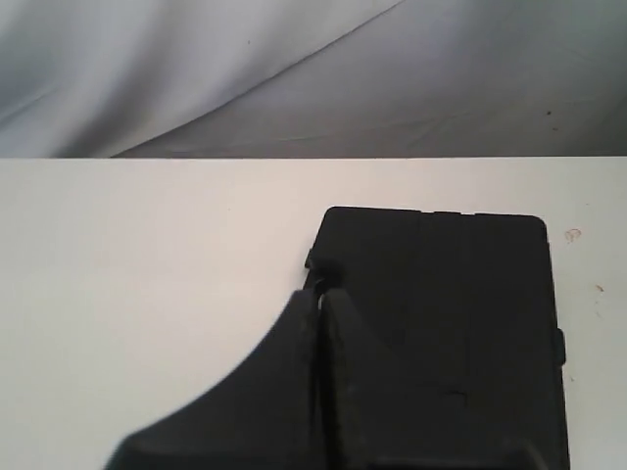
What is the depth value of the point at column 170, row 390?
45.4cm.

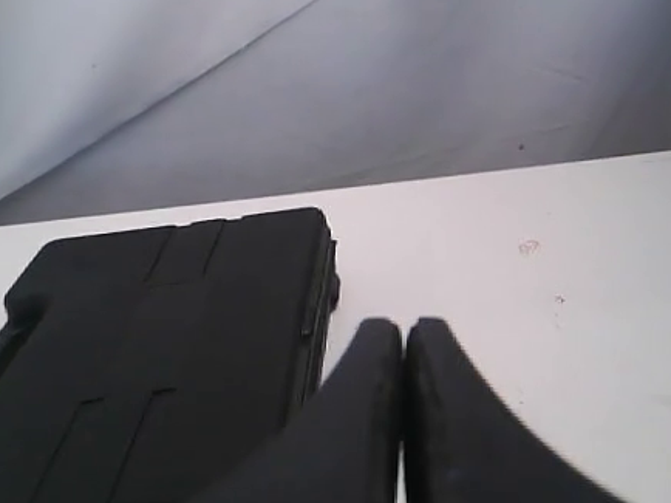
What is the depth value of the point at column 645, row 50?
88.2cm.

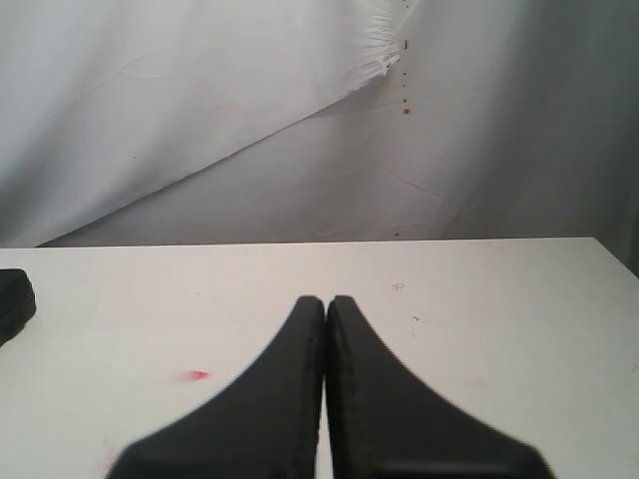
What is the depth value of the point at column 498, row 374?
44.8cm.

